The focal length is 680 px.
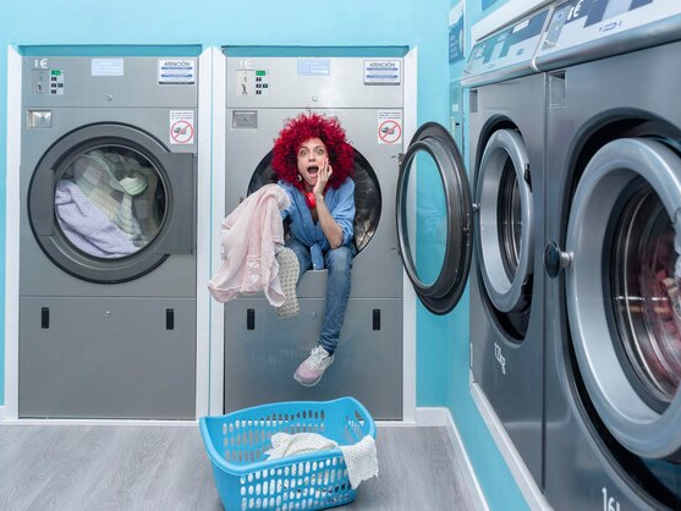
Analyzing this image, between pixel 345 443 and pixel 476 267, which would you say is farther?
pixel 345 443

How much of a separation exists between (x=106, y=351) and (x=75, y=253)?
1.46 ft

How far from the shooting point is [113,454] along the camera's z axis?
2.66m

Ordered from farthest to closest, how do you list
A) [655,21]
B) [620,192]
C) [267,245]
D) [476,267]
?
[267,245] → [476,267] → [620,192] → [655,21]

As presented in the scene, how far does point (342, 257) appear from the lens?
282 centimetres

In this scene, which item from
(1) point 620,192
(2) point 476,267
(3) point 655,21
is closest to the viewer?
(3) point 655,21

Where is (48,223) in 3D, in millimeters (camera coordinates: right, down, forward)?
(-1238, -137, 2887)

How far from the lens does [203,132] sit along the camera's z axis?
115 inches

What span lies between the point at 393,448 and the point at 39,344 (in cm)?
158

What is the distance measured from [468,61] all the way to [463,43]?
1.40 feet

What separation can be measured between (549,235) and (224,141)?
6.13 feet

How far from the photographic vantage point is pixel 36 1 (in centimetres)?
291

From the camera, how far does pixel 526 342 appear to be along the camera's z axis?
155 cm

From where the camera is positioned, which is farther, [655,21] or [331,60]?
[331,60]

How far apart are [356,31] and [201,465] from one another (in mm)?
1882

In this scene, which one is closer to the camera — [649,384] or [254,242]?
[649,384]

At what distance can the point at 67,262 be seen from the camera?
290cm

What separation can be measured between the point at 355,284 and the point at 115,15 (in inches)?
60.8

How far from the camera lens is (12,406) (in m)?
2.97

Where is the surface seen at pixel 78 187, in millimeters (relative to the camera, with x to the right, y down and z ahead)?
(-1137, -295, 2962)

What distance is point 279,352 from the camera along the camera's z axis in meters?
2.94

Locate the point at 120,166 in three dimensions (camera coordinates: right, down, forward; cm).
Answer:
(-97, -39, 299)

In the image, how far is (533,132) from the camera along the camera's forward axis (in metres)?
1.45
